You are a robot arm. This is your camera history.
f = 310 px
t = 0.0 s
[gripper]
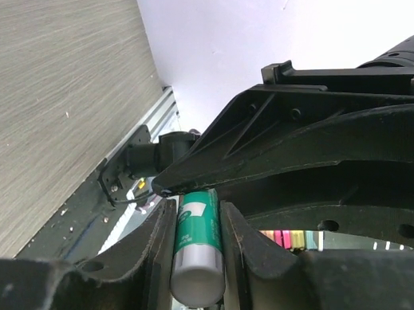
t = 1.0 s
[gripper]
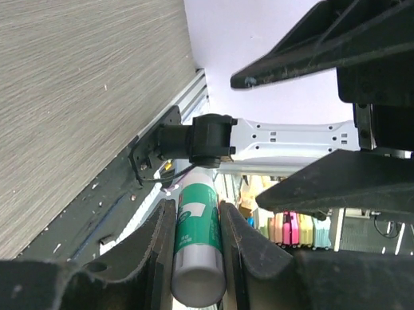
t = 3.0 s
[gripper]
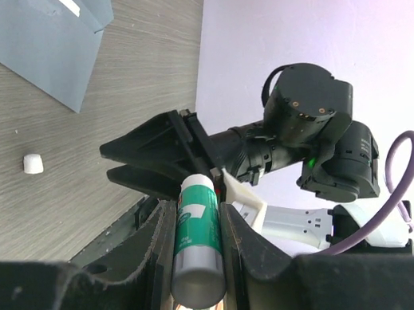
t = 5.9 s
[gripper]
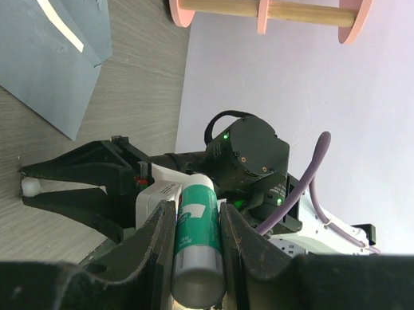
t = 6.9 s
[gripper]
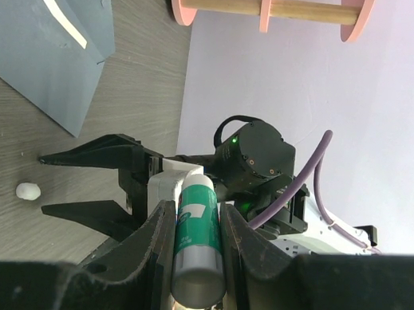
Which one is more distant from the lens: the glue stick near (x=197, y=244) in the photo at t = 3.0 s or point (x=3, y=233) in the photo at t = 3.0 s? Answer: Point (x=3, y=233) in the photo at t = 3.0 s
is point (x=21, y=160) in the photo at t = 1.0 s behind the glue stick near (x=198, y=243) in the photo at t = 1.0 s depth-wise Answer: Yes
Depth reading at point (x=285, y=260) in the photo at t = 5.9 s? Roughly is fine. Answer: 74 millimeters
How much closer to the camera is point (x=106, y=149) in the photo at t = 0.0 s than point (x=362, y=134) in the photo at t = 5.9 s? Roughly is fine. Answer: 295 millimeters
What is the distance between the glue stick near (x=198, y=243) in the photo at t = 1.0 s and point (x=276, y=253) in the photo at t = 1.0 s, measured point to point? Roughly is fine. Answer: 38 millimeters
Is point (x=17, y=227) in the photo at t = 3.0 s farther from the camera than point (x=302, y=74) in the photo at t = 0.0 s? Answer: Yes
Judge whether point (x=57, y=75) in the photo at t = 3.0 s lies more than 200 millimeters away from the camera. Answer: Yes
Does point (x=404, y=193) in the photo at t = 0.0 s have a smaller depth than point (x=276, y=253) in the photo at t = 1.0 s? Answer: No
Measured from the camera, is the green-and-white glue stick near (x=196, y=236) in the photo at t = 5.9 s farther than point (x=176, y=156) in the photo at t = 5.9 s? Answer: No
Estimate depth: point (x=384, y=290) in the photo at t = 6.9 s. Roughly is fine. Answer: 31 millimeters
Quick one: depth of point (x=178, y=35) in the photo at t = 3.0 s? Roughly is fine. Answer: 636 millimeters
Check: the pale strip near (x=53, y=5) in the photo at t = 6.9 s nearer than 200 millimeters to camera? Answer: No
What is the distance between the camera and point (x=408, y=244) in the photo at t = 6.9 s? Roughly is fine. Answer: 857 millimeters
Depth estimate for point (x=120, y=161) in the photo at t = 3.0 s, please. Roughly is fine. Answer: 302 millimeters
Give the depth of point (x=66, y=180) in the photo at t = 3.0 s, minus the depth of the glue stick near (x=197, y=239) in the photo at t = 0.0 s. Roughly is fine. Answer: 241 millimeters
